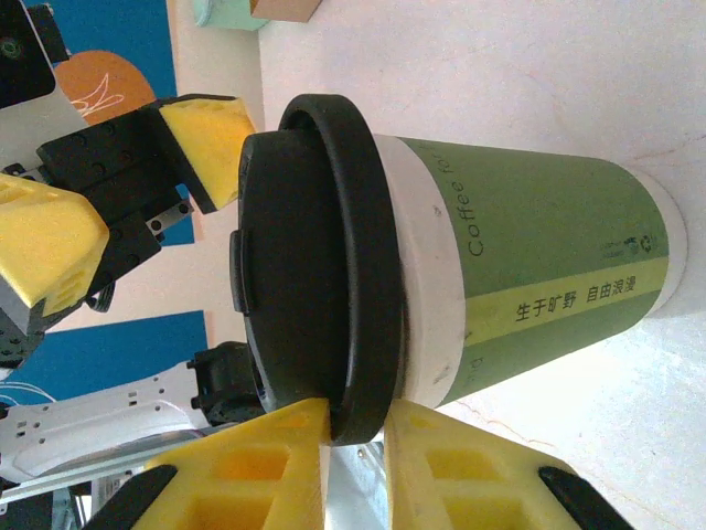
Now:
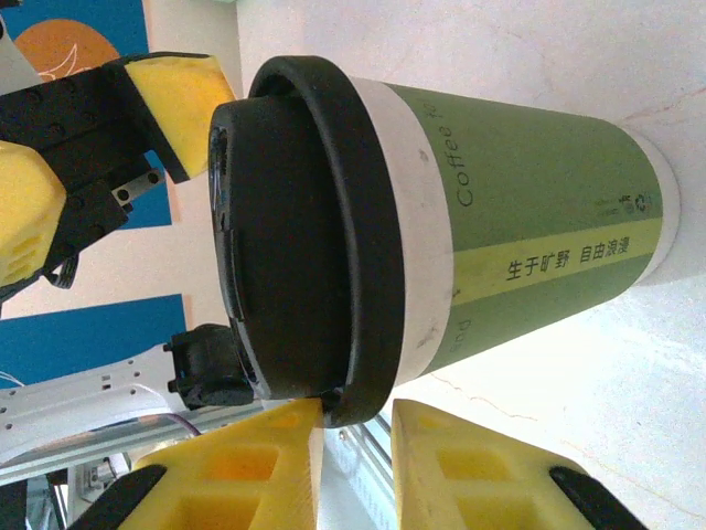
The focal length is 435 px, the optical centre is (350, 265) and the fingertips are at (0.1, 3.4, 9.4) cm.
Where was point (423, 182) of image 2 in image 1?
[436, 235]
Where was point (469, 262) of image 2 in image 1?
[480, 306]
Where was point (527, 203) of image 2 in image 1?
[535, 251]
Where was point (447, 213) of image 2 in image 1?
[459, 263]
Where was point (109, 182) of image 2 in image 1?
[144, 214]
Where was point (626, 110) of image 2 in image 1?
[633, 152]
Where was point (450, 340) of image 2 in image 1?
[463, 377]
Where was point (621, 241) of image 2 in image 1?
[627, 280]
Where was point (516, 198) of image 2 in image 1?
[525, 245]
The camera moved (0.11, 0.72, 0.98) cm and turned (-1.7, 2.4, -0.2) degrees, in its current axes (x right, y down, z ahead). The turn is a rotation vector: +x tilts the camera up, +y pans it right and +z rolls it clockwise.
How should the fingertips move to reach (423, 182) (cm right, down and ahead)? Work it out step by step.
In image 1: (436, 235)
Lens distortion: small
Corrected for the turn = (436, 235) rotated by (1.7, -2.4, 0.2) degrees = (418, 223)
Shift in y = 223 - 182 = 41 px
Pixels from centre = 223 - 265 = -42 px
Depth = (focal length × move down - pixels from centre × move ahead) / shift = (435 × 0.72 - (-42) × 0.98) / 41 = (313.2 - (-41.16)) / 41 = 354.36 / 41 = 8.6 cm
Right of the camera = (x - centre x) × depth / focal length = (423 - 350) × 8.6 / 435 = 1.4 cm
Down from the camera = (y - centre y) × depth / focal length = (182 - 265) × 8.6 / 435 = -1.6 cm
From the fingertips = (right, down, depth) - fingertips = (1.4, -1.6, 8.6) - (0.1, 3.4, 9.4) = (1.3, -5.0, -0.8) cm
Between the fingers? no
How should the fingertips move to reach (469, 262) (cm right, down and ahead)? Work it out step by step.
In image 1: (480, 306)
Lens distortion: small
Corrected for the turn = (480, 306) rotated by (1.7, -2.4, 0.2) degrees = (460, 293)
Shift in y = 293 - 262 = 31 px
Pixels from centre = 293 - 265 = 28 px
Depth = (focal length × move down - pixels from centre × move ahead) / shift = (435 × 0.72 - 28 × 0.98) / 31 = (313.2 - 27.44) / 31 = 285.76 / 31 = 9.2 cm
Right of the camera = (x - centre x) × depth / focal length = (469 - 350) × 9.2 / 435 = 2.5 cm
Down from the camera = (y - centre y) × depth / focal length = (262 - 265) × 9.2 / 435 = -0.1 cm
From the fingertips = (right, down, depth) - fingertips = (2.5, -0.1, 9.2) - (0.1, 3.4, 9.4) = (2.4, -3.5, -0.2) cm
Between the fingers? no
